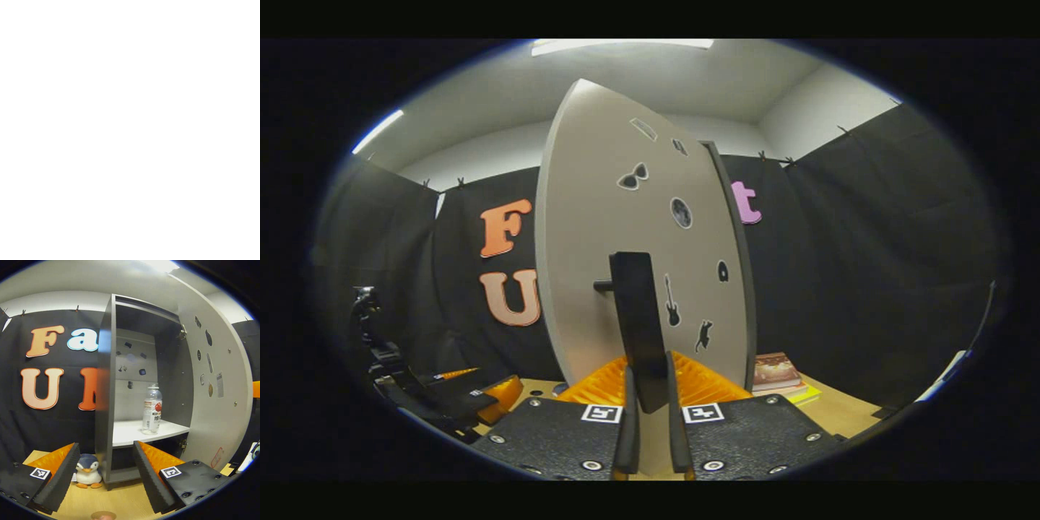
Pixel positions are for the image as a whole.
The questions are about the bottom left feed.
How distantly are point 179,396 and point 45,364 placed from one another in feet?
2.754

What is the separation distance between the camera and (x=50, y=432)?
22.75 inches

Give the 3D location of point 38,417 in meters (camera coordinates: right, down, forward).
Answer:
(-0.579, 0.208, 0.552)

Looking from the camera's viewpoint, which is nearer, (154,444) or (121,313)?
(121,313)

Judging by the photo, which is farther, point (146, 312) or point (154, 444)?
point (154, 444)

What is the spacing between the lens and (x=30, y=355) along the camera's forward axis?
1.812 ft

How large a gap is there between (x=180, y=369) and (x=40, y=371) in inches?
32.84

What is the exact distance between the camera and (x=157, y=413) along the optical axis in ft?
1.277

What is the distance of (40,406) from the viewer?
56.4 cm

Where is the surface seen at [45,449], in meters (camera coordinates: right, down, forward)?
(-0.567, 0.498, 0.554)

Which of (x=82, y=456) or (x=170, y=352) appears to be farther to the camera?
(x=170, y=352)

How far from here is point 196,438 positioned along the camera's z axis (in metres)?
0.378

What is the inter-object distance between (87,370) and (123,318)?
1.398 feet

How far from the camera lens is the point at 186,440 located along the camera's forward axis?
0.427 metres

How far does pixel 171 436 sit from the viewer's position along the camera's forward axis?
38.0cm

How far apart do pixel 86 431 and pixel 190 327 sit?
0.908 metres

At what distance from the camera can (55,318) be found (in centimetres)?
64.1
